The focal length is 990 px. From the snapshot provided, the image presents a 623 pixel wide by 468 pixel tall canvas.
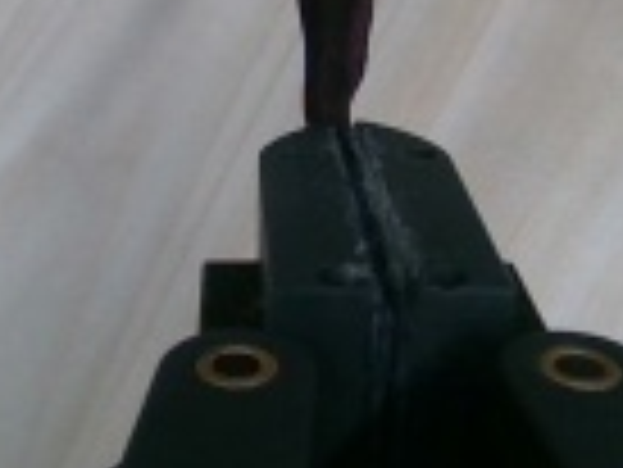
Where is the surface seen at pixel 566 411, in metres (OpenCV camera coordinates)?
(0.018, 0.012, 0.072)

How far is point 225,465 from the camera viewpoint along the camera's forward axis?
65 mm

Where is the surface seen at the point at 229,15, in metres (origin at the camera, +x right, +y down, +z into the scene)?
(-0.017, -0.046, 0.202)

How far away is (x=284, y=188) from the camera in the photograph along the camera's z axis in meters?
0.107

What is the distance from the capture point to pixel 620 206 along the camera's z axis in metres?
0.201

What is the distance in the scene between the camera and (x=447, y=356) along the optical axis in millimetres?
85

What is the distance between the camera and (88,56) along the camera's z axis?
0.200m

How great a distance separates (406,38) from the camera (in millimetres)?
203

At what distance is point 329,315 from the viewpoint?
0.276ft

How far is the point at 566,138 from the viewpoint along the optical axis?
202 millimetres

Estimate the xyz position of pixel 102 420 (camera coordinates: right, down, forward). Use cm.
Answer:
(-4.1, 3.6, 19.3)

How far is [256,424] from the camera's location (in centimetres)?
7.0

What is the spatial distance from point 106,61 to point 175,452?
0.483 feet

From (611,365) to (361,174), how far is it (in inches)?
1.64

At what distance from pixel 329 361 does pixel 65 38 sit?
138 mm

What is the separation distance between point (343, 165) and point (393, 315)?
0.035 m
